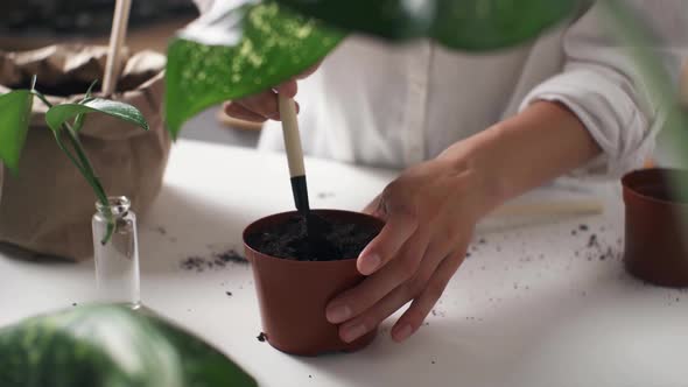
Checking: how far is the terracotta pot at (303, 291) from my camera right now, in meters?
0.844 m
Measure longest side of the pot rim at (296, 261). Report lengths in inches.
4.1 in
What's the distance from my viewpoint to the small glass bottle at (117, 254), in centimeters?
92.5 cm
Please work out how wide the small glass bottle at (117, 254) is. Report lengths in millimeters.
34 mm
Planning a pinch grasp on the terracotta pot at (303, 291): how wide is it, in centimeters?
10.4 cm
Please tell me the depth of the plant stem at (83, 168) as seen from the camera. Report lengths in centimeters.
91.8 cm
